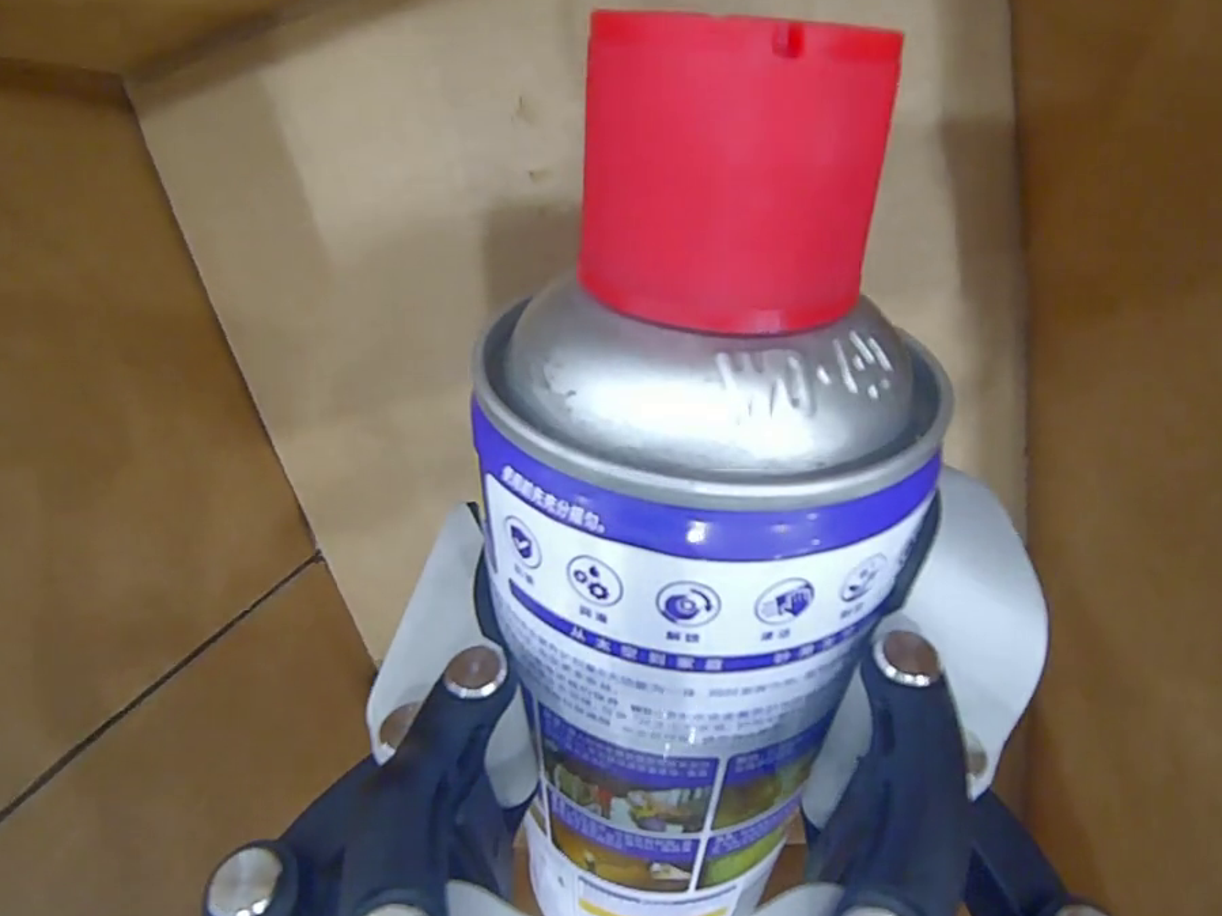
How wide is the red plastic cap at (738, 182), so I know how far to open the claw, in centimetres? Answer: Somewhere near 3.2 cm.
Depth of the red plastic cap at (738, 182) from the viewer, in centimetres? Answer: The camera is 6.3 cm from the red plastic cap at (738, 182).
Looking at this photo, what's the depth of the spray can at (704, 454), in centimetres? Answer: It's about 6.8 cm away.
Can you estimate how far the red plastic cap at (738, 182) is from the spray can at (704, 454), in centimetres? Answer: Around 2.7 cm.
